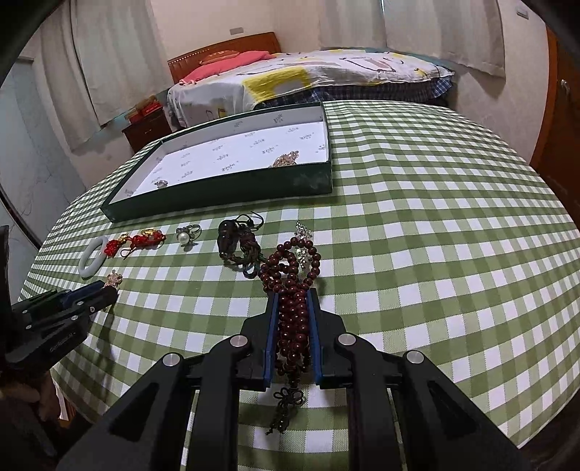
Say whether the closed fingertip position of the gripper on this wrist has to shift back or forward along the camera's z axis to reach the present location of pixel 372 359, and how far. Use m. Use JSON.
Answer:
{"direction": "back", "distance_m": 0.063}

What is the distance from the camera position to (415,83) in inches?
31.19

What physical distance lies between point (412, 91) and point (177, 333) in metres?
1.290

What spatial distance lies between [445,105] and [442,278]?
1696 mm

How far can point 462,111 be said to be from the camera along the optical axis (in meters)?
1.012

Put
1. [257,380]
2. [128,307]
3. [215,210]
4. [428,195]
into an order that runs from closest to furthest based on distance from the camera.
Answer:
[257,380] < [128,307] < [428,195] < [215,210]

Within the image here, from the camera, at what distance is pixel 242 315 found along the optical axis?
14.2cm

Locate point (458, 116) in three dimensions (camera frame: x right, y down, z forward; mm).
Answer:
(380, -289, 341)

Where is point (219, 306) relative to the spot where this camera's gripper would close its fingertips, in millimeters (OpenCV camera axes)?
(-54, 9, 20)

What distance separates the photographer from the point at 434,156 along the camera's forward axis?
0.227m

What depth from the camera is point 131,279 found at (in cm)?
18.2

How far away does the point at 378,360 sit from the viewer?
65 millimetres

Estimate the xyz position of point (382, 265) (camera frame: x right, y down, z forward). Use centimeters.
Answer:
(6.3, 1.6, 14.8)

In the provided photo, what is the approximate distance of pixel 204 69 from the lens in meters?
1.528

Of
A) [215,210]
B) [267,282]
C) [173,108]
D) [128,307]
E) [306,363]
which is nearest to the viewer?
[306,363]

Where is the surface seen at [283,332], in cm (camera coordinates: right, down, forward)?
(-0.5, 4.5, 10.7)

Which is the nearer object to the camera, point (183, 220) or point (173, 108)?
point (183, 220)

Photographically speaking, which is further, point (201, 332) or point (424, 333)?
point (201, 332)

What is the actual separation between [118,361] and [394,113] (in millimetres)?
526

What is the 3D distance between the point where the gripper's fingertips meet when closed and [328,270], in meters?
0.039

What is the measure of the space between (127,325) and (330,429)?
0.589ft

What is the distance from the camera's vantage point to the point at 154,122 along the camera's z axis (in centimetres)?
163.6

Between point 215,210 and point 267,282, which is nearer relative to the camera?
point 267,282

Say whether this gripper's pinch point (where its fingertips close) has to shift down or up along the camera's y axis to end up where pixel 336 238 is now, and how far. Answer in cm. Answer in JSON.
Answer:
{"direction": "up", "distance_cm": 4.0}

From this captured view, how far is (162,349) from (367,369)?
0.145 m

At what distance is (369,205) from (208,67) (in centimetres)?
230.5

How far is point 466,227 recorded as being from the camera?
152 millimetres
